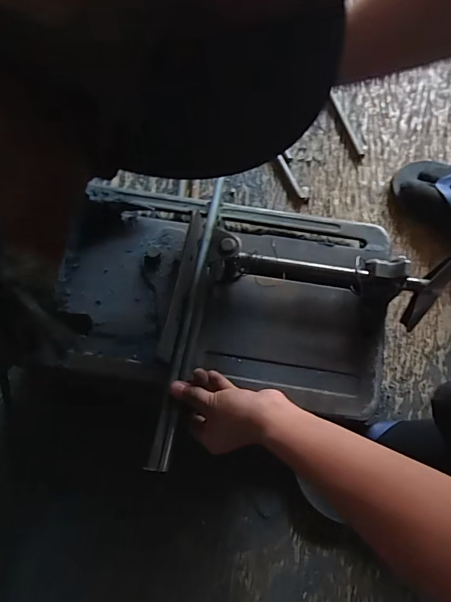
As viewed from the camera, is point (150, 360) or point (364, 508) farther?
point (150, 360)

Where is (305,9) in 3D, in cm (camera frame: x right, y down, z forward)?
(4.5, -16.2, 22.6)

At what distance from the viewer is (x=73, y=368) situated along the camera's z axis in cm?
46.8

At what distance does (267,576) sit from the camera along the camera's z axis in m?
0.456

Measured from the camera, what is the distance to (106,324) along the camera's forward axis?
488 millimetres

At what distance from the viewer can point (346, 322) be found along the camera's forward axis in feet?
1.566

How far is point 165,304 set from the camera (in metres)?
0.491

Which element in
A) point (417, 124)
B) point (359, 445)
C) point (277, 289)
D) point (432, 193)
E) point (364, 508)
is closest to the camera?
point (364, 508)

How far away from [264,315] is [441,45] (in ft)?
1.000

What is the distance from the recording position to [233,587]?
454 millimetres

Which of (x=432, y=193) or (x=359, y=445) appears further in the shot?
(x=432, y=193)

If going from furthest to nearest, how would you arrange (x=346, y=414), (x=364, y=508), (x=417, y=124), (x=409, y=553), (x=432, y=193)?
(x=417, y=124)
(x=432, y=193)
(x=346, y=414)
(x=364, y=508)
(x=409, y=553)

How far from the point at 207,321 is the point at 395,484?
26.8 cm

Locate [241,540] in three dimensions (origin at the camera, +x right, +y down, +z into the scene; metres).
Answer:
(0.019, 0.290, 0.472)

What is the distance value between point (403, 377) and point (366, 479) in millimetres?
262

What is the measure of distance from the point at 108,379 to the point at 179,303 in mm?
122

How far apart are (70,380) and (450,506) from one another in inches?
15.47

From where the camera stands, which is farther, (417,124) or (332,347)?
(417,124)

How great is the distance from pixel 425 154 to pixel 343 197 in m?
0.157

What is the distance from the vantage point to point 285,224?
0.521 meters

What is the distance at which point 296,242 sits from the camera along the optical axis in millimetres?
518

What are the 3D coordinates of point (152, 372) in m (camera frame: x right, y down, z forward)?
(-0.086, 0.084, 0.472)

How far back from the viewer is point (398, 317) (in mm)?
546
